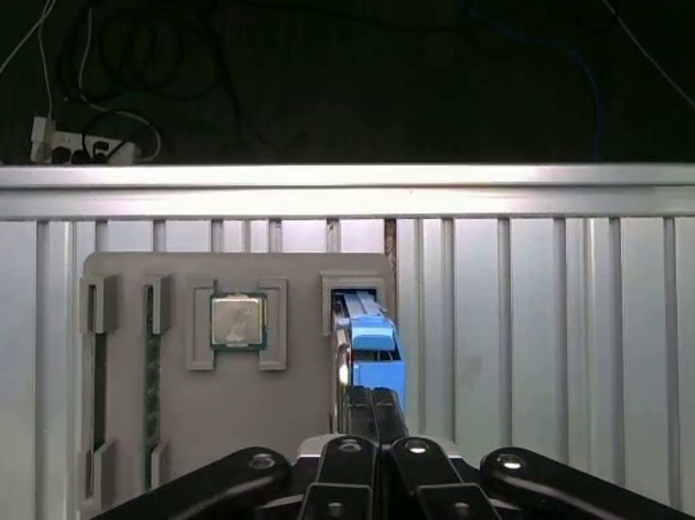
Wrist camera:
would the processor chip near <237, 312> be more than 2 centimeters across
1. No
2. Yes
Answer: 2
